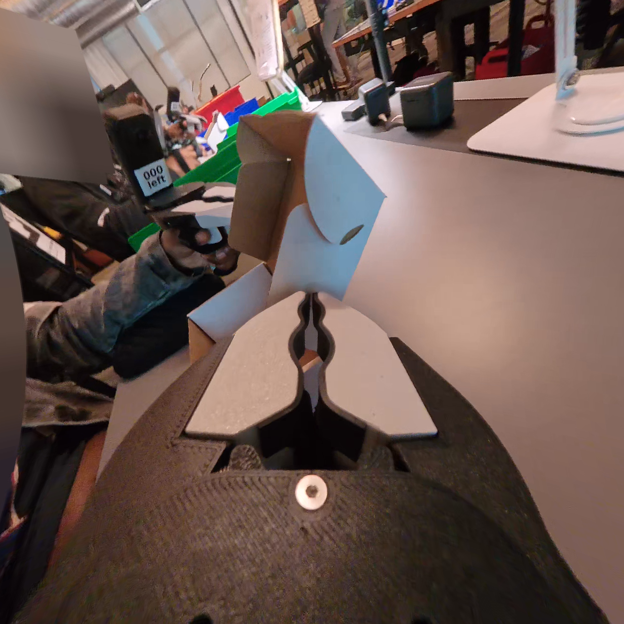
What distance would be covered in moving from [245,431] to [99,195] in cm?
115.3

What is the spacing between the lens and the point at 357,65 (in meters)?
3.913

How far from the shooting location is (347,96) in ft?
12.553

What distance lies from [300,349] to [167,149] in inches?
42.15

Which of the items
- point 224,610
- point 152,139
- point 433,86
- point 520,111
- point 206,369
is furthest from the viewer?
point 433,86

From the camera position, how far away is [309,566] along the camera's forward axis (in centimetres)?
4.1

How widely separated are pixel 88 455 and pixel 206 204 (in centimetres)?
31.2

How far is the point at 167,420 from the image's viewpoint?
0.219ft

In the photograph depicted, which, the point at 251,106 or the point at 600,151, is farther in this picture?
the point at 251,106

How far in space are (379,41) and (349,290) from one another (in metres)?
0.783

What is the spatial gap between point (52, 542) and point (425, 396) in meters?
0.362

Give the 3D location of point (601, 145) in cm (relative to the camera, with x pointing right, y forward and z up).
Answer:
(27.8, 25.2, 16.0)

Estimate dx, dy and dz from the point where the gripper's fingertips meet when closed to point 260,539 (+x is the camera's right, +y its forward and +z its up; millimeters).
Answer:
(-8, -101, -46)

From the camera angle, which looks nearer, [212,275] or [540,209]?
[540,209]

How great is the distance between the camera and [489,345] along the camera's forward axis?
18.7cm

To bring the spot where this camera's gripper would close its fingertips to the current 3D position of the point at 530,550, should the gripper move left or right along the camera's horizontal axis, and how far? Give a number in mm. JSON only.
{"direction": "right", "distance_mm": 39}

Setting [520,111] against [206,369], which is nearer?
[206,369]

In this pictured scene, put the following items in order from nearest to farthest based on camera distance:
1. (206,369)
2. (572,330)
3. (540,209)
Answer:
(206,369) < (572,330) < (540,209)

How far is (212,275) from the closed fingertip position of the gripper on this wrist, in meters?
0.305

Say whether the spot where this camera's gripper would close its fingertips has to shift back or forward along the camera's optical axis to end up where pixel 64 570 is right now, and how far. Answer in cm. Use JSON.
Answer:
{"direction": "back", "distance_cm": 10.2}

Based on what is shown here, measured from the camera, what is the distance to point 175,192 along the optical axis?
307 millimetres

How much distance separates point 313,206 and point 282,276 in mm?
38

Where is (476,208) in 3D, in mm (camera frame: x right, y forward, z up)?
(174, 277, 109)

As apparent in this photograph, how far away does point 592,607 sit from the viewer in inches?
1.59

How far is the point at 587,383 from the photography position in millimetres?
152

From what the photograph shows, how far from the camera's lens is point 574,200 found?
0.762ft

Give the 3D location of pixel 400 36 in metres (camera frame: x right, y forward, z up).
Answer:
(0.629, 1.860, 1.957)
